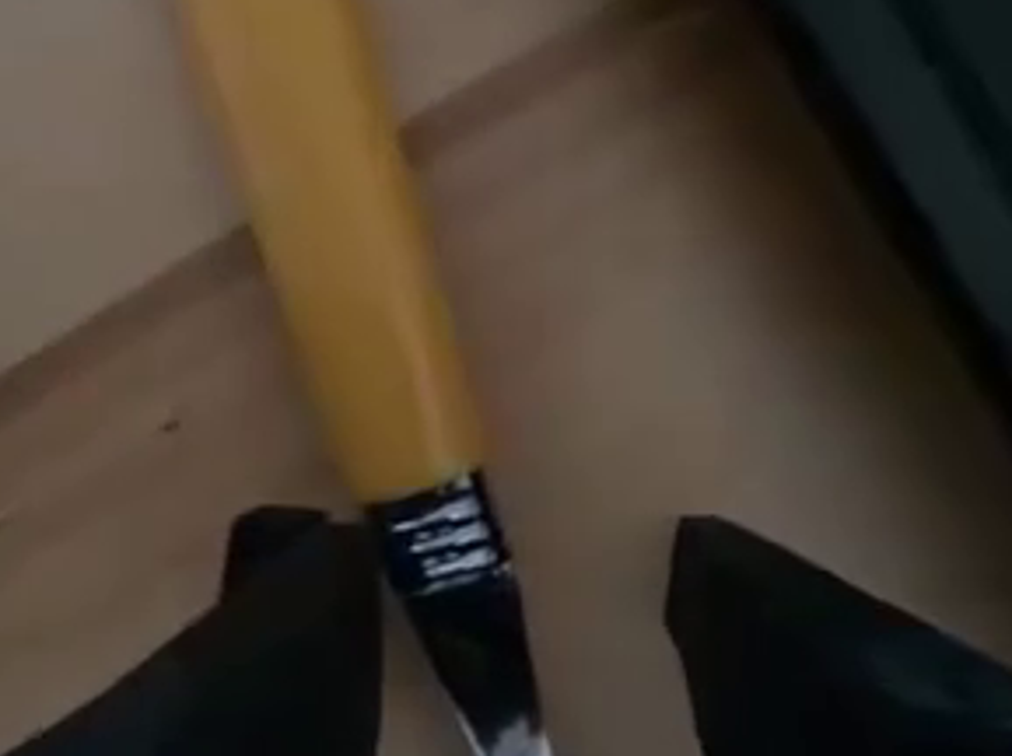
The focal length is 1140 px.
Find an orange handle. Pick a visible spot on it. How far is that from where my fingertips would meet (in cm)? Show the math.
Where the fingertips would meet: at (546, 568), depth ≈ 11.0 cm
Orange handle: at (295, 117), depth ≈ 9.9 cm
Ahead = object depth - fingertip depth = 9.9 - 11.0 = -1.1 cm
Right of the fingertips ≈ -2.3 cm
Down from the fingertips ≈ -4.1 cm
Straight-line distance = √(ahead² + right² + down²) = √((-1.1)² + (-2.3)² + (-4.1)²) = 4.8 cm
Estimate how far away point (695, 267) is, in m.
0.12
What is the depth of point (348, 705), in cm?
8.3
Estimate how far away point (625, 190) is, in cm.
11.4
